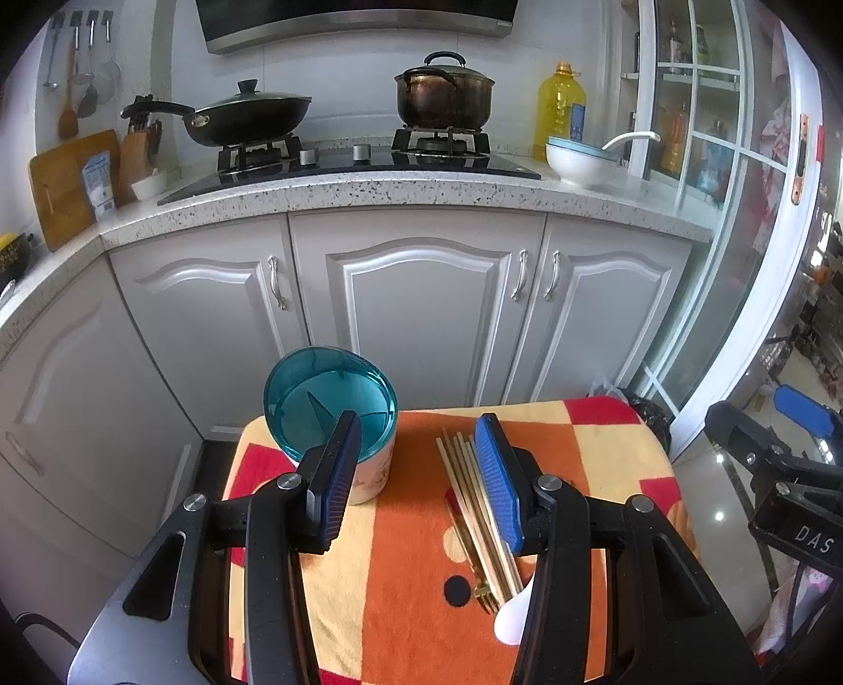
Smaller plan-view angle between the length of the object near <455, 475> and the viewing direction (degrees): 16
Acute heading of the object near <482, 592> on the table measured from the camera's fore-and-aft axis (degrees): 17
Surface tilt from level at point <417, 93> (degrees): 71
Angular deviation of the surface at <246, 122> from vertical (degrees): 36
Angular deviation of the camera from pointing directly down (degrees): 51
